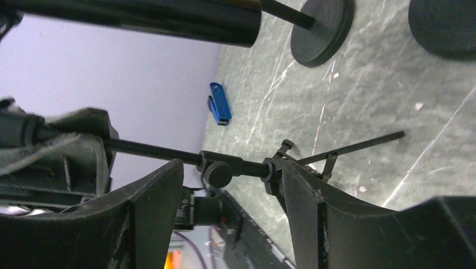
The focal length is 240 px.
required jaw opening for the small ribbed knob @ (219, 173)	22 mm
